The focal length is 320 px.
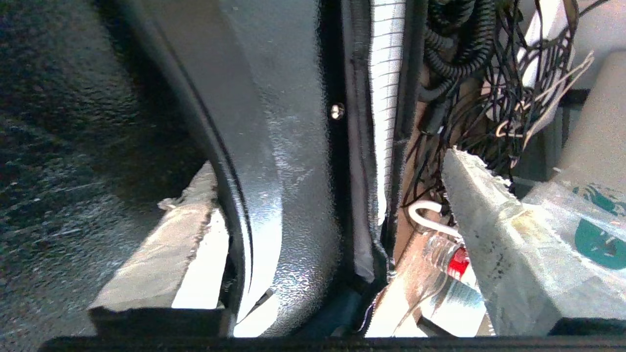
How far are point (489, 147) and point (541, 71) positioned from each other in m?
0.186

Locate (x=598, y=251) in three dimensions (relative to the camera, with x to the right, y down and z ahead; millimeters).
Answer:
(389, 99, 426)

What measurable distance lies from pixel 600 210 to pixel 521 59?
0.264m

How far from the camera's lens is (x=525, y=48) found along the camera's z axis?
0.518 meters

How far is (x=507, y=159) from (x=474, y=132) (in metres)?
0.097

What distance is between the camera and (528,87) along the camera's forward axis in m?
0.568

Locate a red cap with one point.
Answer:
[459, 262]

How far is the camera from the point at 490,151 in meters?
0.556

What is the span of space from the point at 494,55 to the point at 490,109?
93 millimetres

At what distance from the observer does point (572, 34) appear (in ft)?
1.937

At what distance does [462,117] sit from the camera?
499mm

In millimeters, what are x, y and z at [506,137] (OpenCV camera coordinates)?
(348, -74, 564)

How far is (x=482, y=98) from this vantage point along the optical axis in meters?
0.513

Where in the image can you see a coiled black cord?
(459, 33)

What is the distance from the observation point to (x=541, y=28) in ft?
1.678

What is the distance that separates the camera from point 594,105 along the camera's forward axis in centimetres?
60.2
